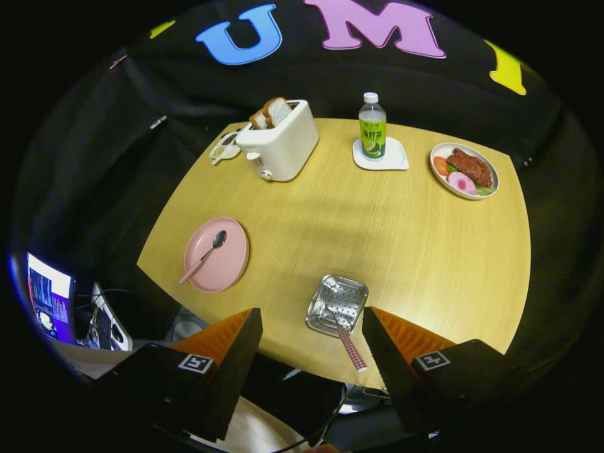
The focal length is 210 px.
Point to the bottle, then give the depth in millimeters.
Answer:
[372,129], 381 millimeters

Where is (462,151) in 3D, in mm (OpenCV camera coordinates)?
(432, -244, 398)

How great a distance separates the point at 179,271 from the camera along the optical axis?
19.42 inches

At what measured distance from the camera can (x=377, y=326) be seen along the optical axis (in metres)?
0.110

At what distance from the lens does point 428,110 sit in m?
0.464

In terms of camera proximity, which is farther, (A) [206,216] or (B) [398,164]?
(A) [206,216]

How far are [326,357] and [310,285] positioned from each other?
166 mm

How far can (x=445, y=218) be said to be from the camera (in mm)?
370

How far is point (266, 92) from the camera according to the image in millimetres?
628

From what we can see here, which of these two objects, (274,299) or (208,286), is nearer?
(274,299)

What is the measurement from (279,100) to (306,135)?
0.438ft

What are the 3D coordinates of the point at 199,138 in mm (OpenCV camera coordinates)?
(-601, -590, 986)

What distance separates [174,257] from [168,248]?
5.4cm

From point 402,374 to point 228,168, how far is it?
0.727 metres

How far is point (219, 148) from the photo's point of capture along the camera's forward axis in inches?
28.40

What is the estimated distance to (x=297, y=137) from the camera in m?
0.465

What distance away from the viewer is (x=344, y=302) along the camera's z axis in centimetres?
33.4

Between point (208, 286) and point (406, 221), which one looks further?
point (208, 286)
